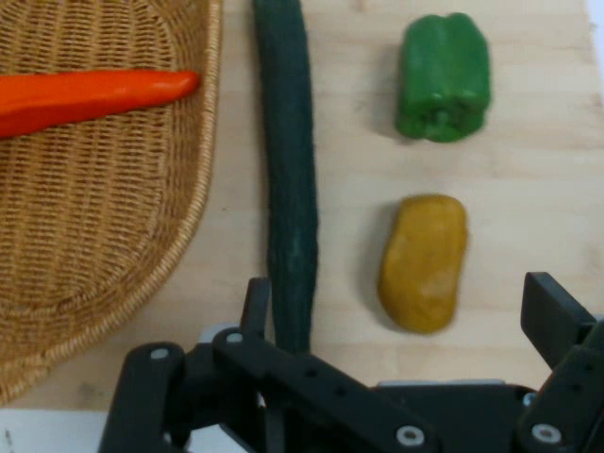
(1) The green bell pepper at 442,77 nearer to the lens than the point at 393,109? Answer yes or no.
Solution: yes
(2) The point at 198,27 nearer to the lens than the point at 299,340? Answer yes or no.
Solution: no
(3) The yellow-brown potato at 425,262 nearer to the lens than the point at 356,178? Answer yes or no.
Solution: yes
(4) Next: the point at 117,405 or the point at 96,355, which is closer to the camera?
Solution: the point at 117,405
